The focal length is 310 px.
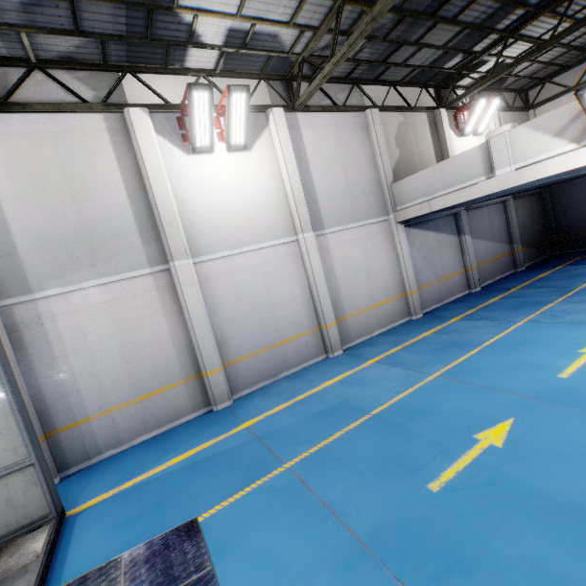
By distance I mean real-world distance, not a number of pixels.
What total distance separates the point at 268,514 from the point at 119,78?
988 cm

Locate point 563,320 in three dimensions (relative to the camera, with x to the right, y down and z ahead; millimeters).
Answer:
(7274, 751, 8360)

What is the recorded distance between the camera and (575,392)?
17.4ft

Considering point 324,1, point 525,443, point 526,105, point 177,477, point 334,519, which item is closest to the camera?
point 334,519

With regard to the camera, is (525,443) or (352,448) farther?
(352,448)

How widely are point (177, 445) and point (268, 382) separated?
10.0ft

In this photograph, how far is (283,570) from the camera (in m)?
3.50

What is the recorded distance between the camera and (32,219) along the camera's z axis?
6688 mm

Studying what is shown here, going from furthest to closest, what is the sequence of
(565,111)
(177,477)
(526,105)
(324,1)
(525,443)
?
(526,105)
(324,1)
(565,111)
(177,477)
(525,443)

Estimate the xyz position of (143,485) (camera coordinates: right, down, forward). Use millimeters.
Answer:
(-2833, 3650, 5750)

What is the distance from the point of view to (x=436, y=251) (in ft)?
42.8

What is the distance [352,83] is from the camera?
11.2m

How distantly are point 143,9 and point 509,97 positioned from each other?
18.0 m

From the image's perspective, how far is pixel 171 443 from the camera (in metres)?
7.10

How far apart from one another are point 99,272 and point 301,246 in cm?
561

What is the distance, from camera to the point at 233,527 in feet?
14.0

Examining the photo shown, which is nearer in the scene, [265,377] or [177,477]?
[177,477]

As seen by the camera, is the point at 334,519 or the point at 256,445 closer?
the point at 334,519

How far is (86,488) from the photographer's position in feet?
20.1

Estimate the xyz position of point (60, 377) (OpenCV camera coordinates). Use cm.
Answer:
(-524, 191, 684)

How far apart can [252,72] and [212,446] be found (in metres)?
10.3

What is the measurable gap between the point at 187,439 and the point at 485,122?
17440 mm

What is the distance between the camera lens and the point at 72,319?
6975 millimetres
